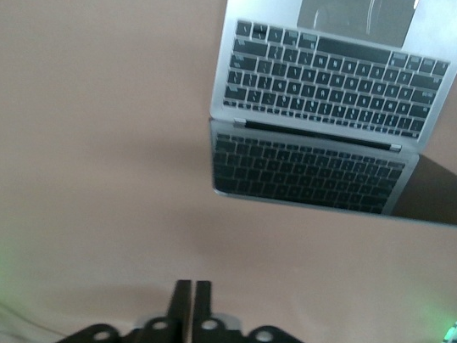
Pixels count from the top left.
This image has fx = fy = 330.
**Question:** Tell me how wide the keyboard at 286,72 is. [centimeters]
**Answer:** The keyboard at 286,72: about 10 centimeters.

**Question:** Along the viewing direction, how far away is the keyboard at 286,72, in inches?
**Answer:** That's 16 inches.

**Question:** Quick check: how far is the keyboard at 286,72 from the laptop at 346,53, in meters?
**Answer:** Best guess: 0.08 meters.

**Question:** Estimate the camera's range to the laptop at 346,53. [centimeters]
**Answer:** Estimated at 40 centimeters.

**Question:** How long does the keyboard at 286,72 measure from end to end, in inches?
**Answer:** Approximately 11 inches.

